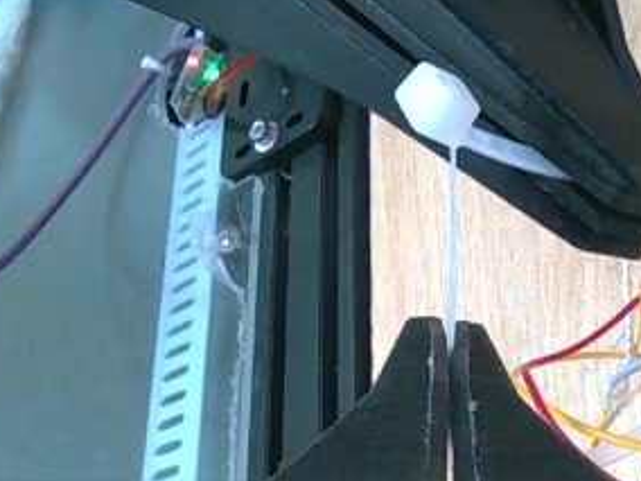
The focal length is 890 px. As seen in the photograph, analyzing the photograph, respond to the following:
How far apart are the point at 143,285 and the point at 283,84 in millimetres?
126

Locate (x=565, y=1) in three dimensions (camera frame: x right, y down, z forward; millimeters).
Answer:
(37, -36, 130)

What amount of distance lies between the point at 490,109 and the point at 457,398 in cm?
3.6

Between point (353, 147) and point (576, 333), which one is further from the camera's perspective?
point (353, 147)

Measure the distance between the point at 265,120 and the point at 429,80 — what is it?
1.038ft

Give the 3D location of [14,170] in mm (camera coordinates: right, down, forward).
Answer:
(-207, -48, 655)

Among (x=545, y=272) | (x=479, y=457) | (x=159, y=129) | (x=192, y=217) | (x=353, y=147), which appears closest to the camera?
(x=479, y=457)

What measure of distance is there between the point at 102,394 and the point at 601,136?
38.8 centimetres

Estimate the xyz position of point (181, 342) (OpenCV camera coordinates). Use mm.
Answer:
(-61, 46, 419)

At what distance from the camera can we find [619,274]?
0.854 feet

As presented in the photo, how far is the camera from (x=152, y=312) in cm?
44.9

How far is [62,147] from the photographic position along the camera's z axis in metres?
0.61

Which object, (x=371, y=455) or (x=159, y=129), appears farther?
(x=159, y=129)

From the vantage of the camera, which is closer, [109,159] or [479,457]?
[479,457]

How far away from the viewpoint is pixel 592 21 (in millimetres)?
126

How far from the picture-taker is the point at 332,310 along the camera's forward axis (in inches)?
14.09

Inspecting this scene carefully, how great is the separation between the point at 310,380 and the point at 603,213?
24.8 cm

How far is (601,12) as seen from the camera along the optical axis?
124 mm

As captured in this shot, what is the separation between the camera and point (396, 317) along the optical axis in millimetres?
329

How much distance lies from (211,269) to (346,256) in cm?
8.4

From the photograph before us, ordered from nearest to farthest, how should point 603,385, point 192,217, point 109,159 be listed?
point 603,385, point 192,217, point 109,159

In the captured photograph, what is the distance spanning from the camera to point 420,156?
35.0cm

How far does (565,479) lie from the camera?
0.262 ft
